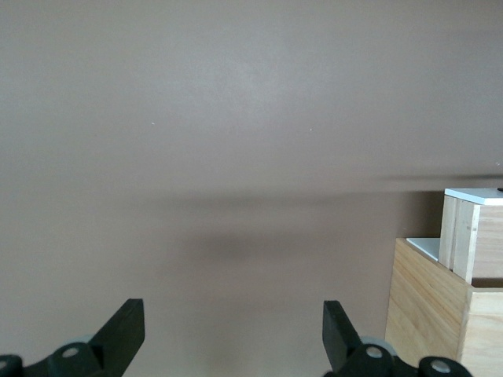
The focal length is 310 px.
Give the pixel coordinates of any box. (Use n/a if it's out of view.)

[428, 315]

